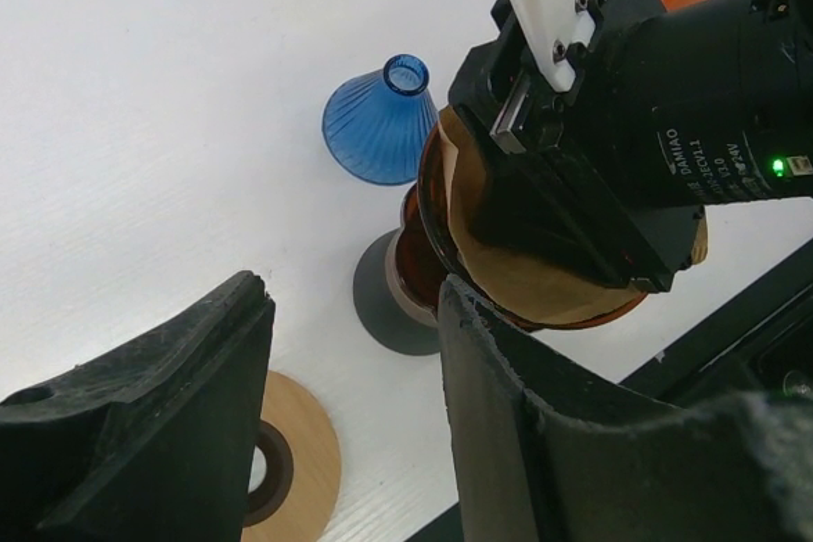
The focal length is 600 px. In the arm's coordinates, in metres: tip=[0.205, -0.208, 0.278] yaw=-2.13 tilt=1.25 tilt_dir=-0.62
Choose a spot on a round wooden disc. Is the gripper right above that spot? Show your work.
Round wooden disc: pixel (291, 411)
Where the gripper would land: (296, 380)
Gap right in the picture ~ -0.003 m
Gap up in the picture ~ -0.021 m
Picture right, in the arm's axes = (cos(yaw), sin(yaw)) = (cos(-2.13), sin(-2.13)) = (-0.531, -0.848)
Picture up, in the arm's axes = (-sin(yaw), cos(yaw)) = (0.848, -0.531)
Move = gap right * picture right + gap up * picture up = -0.003 * (-0.531, -0.848) + (-0.021) * (0.848, -0.531) = (-0.016, 0.014) m
Goal = tip + move = (0.205, -0.208) + (-0.016, 0.014) = (0.189, -0.194) m
Distance to move = sqrt((-0.016)**2 + 0.014**2) = 0.021 m
Lined up (within 0.02 m)? 0.021 >= 0.02, so no
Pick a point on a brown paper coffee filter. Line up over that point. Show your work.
Brown paper coffee filter: pixel (556, 300)
Where the gripper would land: (296, 380)
Gap right in the picture ~ 0.078 m
Gap up in the picture ~ 0.009 m
Picture right, in the arm's axes = (cos(yaw), sin(yaw)) = (cos(-2.13), sin(-2.13)) = (-0.531, -0.848)
Picture up, in the arm's axes = (-sin(yaw), cos(yaw)) = (0.848, -0.531)
Move = gap right * picture right + gap up * picture up = 0.078 * (-0.531, -0.848) + 0.009 * (0.848, -0.531) = (-0.034, -0.071) m
Goal = tip + move = (0.205, -0.208) + (-0.034, -0.071) = (0.171, -0.279) m
Distance to move = sqrt((-0.034)**2 + (-0.071)**2) = 0.079 m
Lined up to begin with (within 0.02 m)? 0.079 >= 0.02, so no
